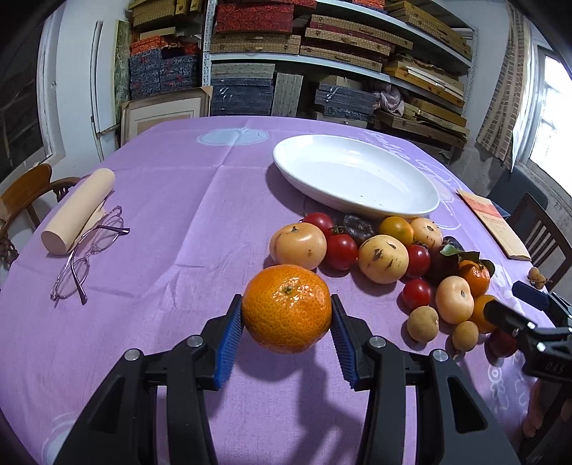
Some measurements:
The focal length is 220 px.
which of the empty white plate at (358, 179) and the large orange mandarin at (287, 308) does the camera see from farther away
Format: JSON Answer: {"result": "empty white plate"}
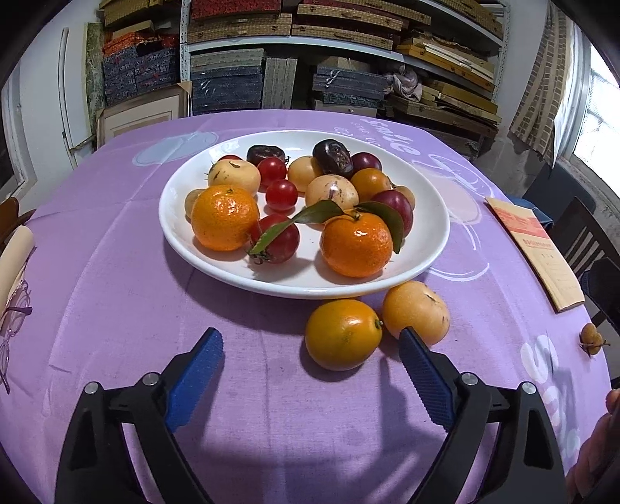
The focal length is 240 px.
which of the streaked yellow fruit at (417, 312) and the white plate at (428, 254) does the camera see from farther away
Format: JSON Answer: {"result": "white plate"}
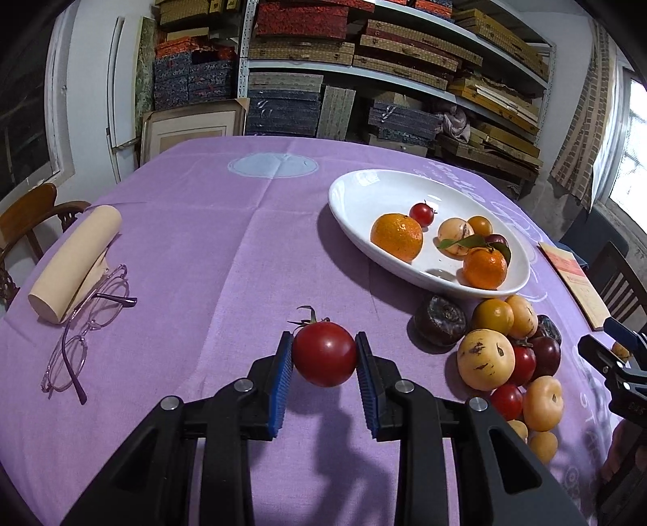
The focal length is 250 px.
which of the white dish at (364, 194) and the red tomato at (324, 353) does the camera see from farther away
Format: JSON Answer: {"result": "white dish"}
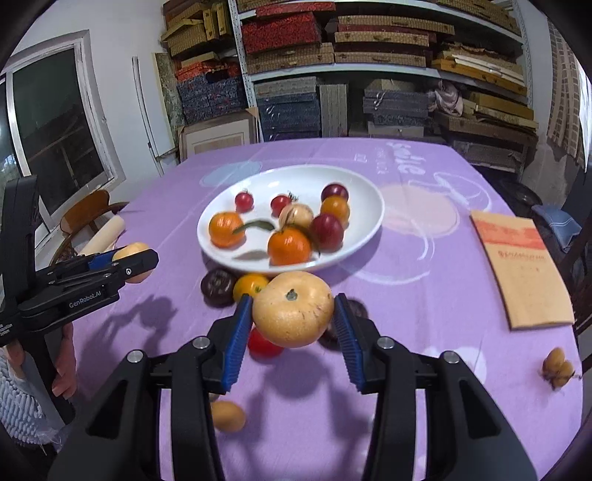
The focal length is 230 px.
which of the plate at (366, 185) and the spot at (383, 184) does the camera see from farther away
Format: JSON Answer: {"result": "spot at (383, 184)"}
